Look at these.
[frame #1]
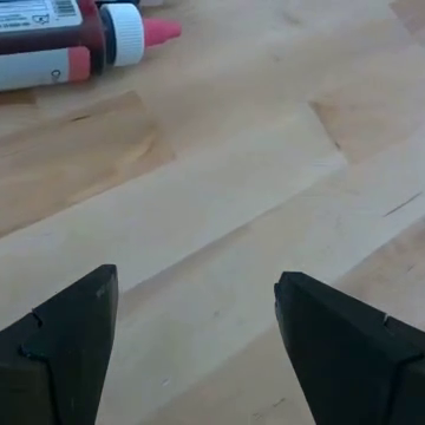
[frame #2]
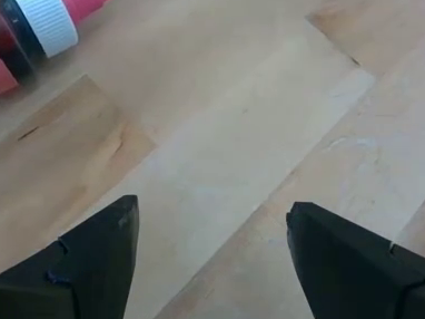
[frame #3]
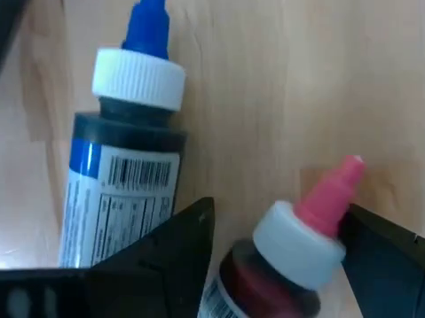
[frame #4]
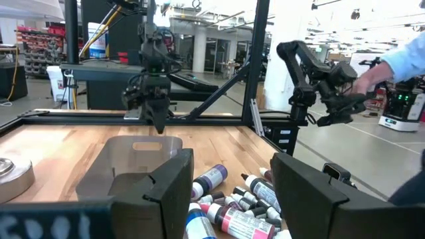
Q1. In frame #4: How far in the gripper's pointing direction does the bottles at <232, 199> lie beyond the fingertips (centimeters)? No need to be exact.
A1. Something like 19 centimetres.

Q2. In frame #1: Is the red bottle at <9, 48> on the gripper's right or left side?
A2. Left.

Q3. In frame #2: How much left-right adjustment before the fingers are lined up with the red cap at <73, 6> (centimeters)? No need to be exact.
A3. It comes to 5 centimetres left.

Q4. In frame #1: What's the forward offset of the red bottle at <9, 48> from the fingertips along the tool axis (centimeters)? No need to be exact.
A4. Around 7 centimetres to go.

